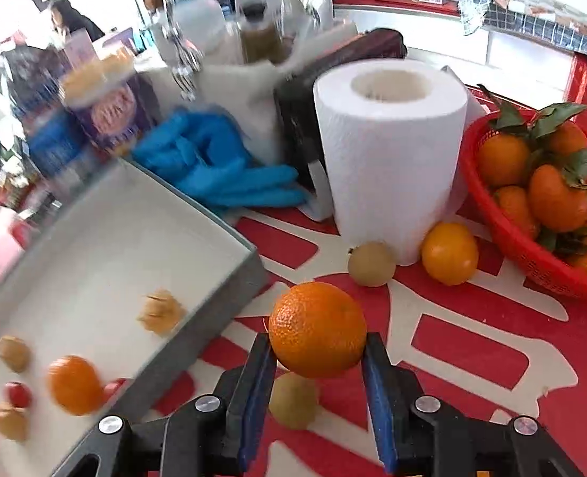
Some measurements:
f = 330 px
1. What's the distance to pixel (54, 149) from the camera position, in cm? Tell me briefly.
Pixel (54, 149) appears at a camera distance of 23.4 cm.
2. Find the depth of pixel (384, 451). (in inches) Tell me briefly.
In this image, the depth of pixel (384, 451) is roughly 2.6 in.
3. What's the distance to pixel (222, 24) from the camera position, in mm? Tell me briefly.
The camera sees pixel (222, 24) at a depth of 191 mm.
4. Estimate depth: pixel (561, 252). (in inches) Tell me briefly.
The z-distance from the camera to pixel (561, 252) is 5.5 in.
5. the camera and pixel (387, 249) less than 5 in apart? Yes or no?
no
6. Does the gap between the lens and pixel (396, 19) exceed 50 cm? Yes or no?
yes
